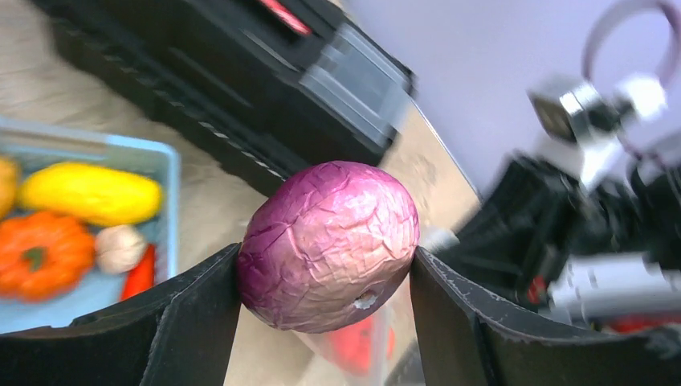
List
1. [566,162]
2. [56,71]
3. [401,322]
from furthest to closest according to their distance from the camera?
[56,71] > [566,162] > [401,322]

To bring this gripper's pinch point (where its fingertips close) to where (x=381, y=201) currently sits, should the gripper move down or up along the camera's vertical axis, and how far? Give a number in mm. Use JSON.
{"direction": "up", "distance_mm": 22}

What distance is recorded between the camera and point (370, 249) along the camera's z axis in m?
0.111

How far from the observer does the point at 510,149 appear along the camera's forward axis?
79.2 centimetres

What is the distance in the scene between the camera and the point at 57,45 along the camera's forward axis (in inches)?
15.70

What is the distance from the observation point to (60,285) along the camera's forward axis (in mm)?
312

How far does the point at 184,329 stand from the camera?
65 mm

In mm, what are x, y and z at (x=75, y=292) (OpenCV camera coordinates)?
(-274, 99, 347)

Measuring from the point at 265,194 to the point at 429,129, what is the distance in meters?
0.462

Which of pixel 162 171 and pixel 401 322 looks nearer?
pixel 401 322

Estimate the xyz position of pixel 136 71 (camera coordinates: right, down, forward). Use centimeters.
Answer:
(-21.9, -12.8, 35.9)

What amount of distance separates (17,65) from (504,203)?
547mm

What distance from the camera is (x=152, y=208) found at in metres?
0.376

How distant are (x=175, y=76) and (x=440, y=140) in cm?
60.5

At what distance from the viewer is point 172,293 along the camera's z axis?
0.275 ft

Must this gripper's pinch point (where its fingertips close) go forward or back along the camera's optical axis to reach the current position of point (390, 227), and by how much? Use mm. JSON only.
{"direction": "back", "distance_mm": 32}

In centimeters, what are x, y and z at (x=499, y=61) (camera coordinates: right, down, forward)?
(32.5, -27.9, 72.2)

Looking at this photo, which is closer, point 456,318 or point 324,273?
point 456,318

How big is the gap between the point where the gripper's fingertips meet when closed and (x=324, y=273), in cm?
4.2

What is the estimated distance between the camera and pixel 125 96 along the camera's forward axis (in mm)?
440

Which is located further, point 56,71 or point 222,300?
point 56,71

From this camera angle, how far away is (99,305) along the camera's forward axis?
0.354m

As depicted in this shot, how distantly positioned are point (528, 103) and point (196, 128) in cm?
65.1

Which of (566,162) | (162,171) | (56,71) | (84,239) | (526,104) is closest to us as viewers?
(566,162)

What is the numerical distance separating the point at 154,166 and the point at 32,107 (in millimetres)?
161

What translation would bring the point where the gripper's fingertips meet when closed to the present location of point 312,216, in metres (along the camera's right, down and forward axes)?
(-0.003, -0.017, -0.037)

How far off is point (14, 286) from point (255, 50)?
294 millimetres
